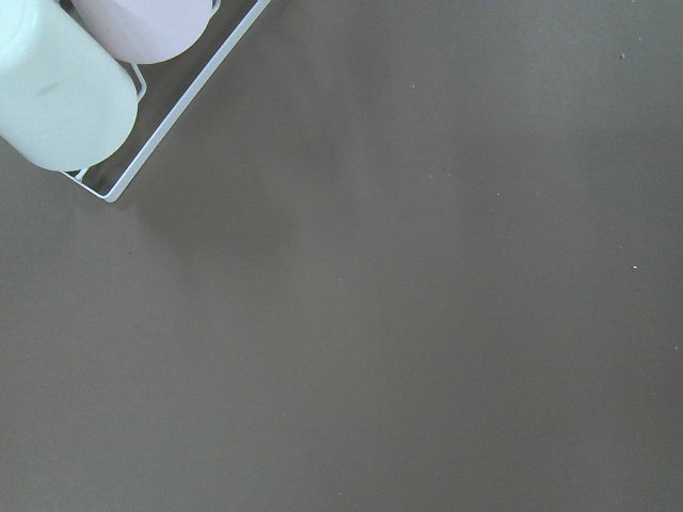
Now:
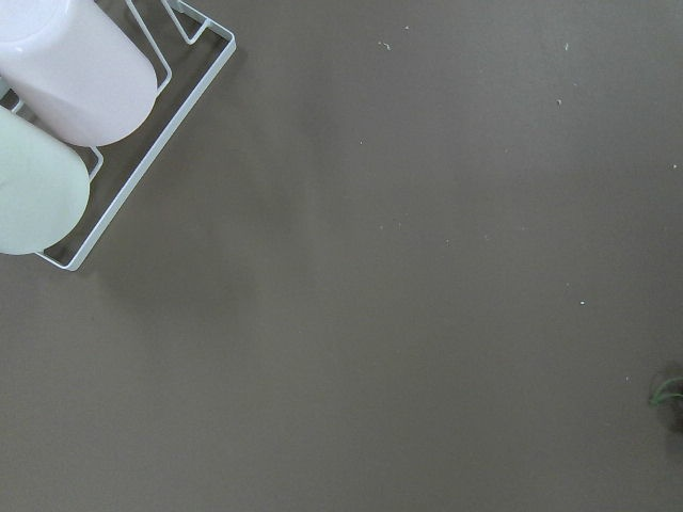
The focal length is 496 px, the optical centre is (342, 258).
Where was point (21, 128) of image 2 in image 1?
[75, 28]
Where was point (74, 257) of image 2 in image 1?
[112, 188]
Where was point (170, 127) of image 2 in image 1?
[215, 58]
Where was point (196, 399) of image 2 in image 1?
[232, 340]
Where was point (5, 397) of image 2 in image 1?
[38, 326]
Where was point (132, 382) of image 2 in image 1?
[168, 319]
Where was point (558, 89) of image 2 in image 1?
[623, 42]
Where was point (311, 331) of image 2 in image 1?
[352, 278]
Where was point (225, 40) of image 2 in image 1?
out of view
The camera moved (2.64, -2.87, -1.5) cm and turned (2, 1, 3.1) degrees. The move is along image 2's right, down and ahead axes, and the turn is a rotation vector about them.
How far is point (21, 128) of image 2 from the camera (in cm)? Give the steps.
Same point in image 1: (75, 28)
Lens distortion: small
With the camera's turn undone = (75, 28) rotated by (-2, -1, -3.1) degrees = (56, 61)
Shift in y = 61 - 128 = -67 px
Pixels from centre = 61 - 258 = -197 px
Depth = (focal length × move down - pixels from centre × move ahead) / shift = (496 × (-2.87) - (-197) × (-1.5)) / (-67) = (-1423.52 - 295.5) / (-67) = -1719.02 / (-67) = 25.7 cm
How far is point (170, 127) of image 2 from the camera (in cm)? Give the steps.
Same point in image 1: (215, 58)
Lens distortion: small
With the camera's turn undone = (215, 58) rotated by (-2, -1, -3.1) degrees = (197, 84)
Shift in y = 84 - 127 = -43 px
Pixels from centre = 84 - 258 = -174 px
Depth = (focal length × move down - pixels from centre × move ahead) / shift = (496 × (-2.87) - (-174) × (-1.5)) / (-43) = (-1423.52 - 261) / (-43) = -1684.52 / (-43) = 39.2 cm
